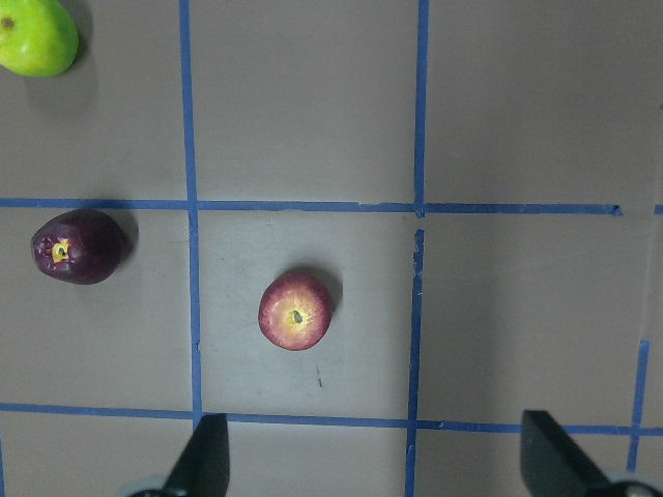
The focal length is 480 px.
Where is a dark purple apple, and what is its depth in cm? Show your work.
Location: (78, 245)
Opposite edges: (79, 210), (79, 284)
Apparent span = 284 - 210 = 74 px
Physical span: about 7.1 cm
Distance from the camera = focal length * physical span / apparent span = 480 * 7.1 / 74 = 46.1 cm
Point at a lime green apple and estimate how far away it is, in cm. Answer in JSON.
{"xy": [36, 36], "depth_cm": 43.0}
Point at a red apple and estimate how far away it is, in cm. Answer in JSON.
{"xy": [295, 311], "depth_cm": 46.2}
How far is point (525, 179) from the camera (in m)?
0.49
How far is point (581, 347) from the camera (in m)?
0.52
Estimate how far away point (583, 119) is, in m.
0.48
